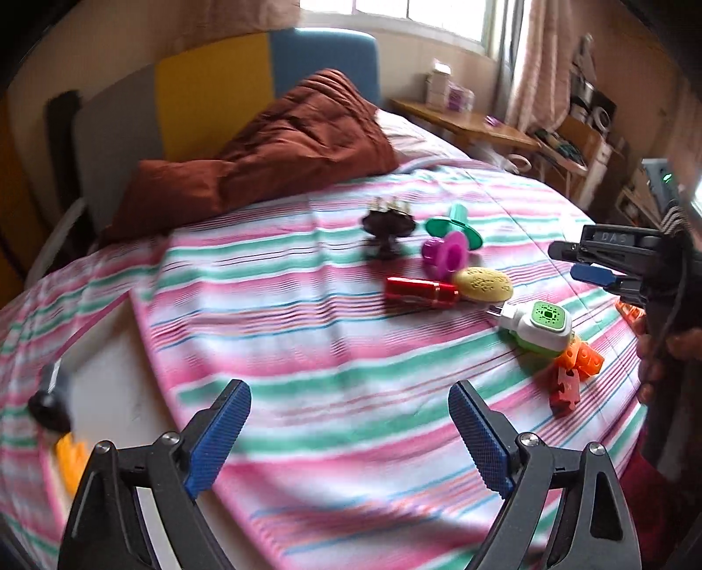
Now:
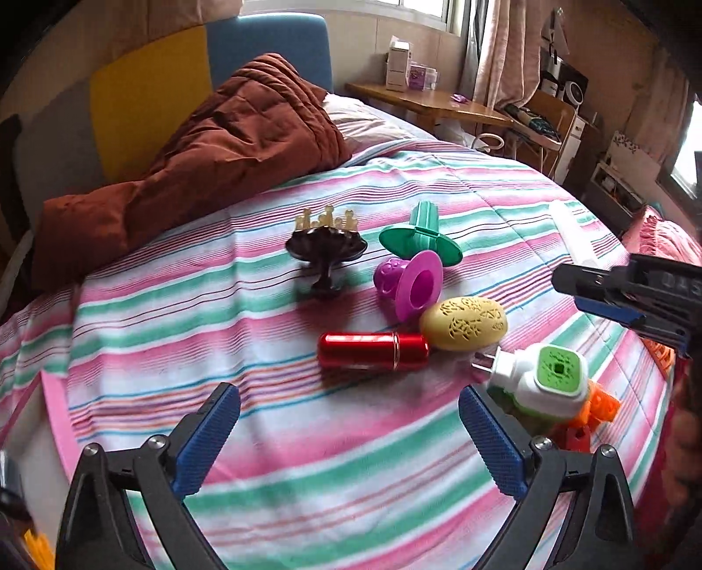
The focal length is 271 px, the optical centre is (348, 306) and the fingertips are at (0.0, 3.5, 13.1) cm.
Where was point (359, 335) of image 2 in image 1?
[413, 279]
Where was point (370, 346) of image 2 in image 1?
[419, 286]
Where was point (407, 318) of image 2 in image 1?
[443, 277]
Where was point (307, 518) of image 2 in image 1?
[369, 397]
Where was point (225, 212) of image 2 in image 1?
[305, 196]
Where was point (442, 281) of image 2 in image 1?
[468, 258]
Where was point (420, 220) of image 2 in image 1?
[454, 215]
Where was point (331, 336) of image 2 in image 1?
[394, 278]
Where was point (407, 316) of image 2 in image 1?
[442, 275]
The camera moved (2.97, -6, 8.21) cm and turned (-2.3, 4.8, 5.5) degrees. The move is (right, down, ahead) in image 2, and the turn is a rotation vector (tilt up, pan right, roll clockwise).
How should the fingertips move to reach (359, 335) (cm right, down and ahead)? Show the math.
Same point in image 1: (413, 279)
Lens distortion: small
Corrected for the turn = (413, 279) rotated by (2.3, -4.8, -5.5) degrees = (386, 264)
Shift in y = 264 − 335 = -71 px
Pixels from centre = 264 − 306 = -42 px
Depth = (focal length × move down − pixels from centre × move ahead) / shift = (271 × (-6) − (-42) × 8.21) / (-71) = (-1626 − (-344.82)) / (-71) = -1281.18 / (-71) = 18.0 cm
Right of the camera = (x − centre x) × depth / focal length = (359 − 348) × 18.0 / 271 = 0.7 cm
Down from the camera = (y − centre y) × depth / focal length = (335 − 306) × 18.0 / 271 = 1.9 cm
Offset = (right, down, depth) − fingertips = (0.7, 1.9, 18.0) − (0.0, 3.5, 13.1) = (0.7, -1.6, 4.9) cm
Between the fingers? no
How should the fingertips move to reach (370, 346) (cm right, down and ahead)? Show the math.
Same point in image 1: (419, 286)
Lens distortion: small
Corrected for the turn = (419, 286) rotated by (2.3, -4.8, -5.5) degrees = (393, 270)
Shift in y = 270 − 346 = -76 px
Pixels from centre = 270 − 306 = -36 px
Depth = (focal length × move down − pixels from centre × move ahead) / shift = (271 × (-6) − (-36) × 8.21) / (-76) = (-1626 − (-295.56)) / (-76) = -1330.44 / (-76) = 17.5 cm
Right of the camera = (x − centre x) × depth / focal length = (370 − 348) × 17.5 / 271 = 1.4 cm
Down from the camera = (y − centre y) × depth / focal length = (346 − 306) × 17.5 / 271 = 2.6 cm
Offset = (right, down, depth) − fingertips = (1.4, 2.6, 17.5) − (0.0, 3.5, 13.1) = (1.4, -0.9, 4.4) cm
Between the fingers? no
